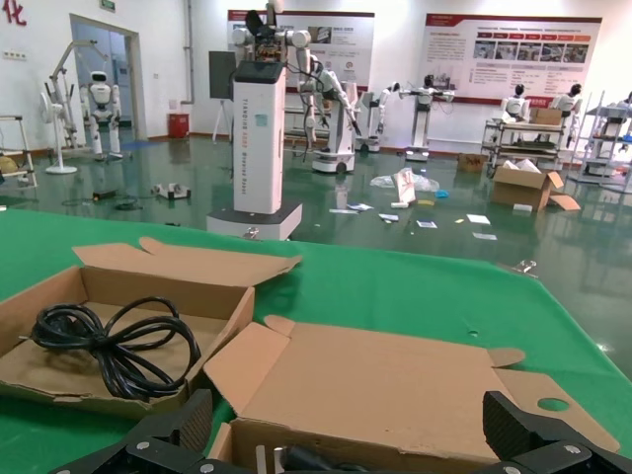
(1) Which one is more in the foreground, the plug located at (296, 458) or the point at (372, 53)?
Solution: the plug located at (296, 458)
(2) Which one is more in the foreground, the point at (465, 221) or the point at (552, 201)?
Solution: the point at (465, 221)
(3) Which one is more in the foreground, the point at (254, 445) or the point at (23, 86)?
Solution: the point at (254, 445)
(4) Which one is more in the foreground, the point at (352, 399) or the point at (592, 214)?
Solution: the point at (352, 399)
(5) For the log: distance between the point at (592, 214) and the plug located at (296, 458), in metres?
Solution: 5.09m
(6) I'd like to know the distance between the point at (254, 445) and the point at (23, 86). (in metres)
Solution: 6.06m
(7) Distance between the point at (552, 201) and the point at (352, 399) please
(in metres)
Solution: 5.21m
